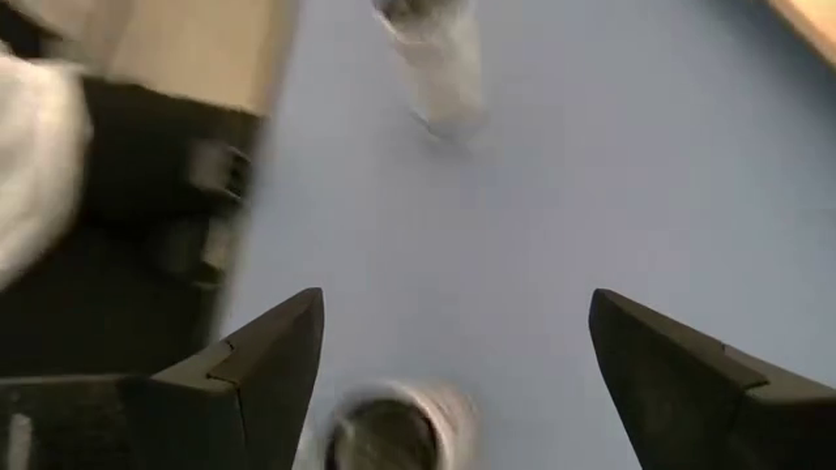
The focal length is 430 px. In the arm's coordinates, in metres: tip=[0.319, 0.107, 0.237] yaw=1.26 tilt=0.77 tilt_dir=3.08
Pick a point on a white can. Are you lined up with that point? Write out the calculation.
White can: pixel (431, 25)
Spot straight below the gripper: (511, 371)
Gap right in the picture: about -0.024 m
Gap up in the picture: about 0.183 m
Picture right, in the arm's axes = (cos(yaw), sin(yaw)) = (cos(1.26), sin(1.26)) = (0.306, 0.952)
Picture up, in the arm's axes = (-sin(yaw), cos(yaw)) = (-0.952, 0.306)
Move = gap right * picture right + gap up * picture up = -0.024 * (0.306, 0.952) + 0.183 * (-0.952, 0.306) = (-0.182, 0.033) m
Target = tip + move = (0.319, 0.107) + (-0.182, 0.033) = (0.137, 0.140) m
Distance to move = sqrt((-0.182)^2 + 0.033^2) = 0.185 m
Lined up (within 0.02 m)? 0.185 >= 0.02, so no
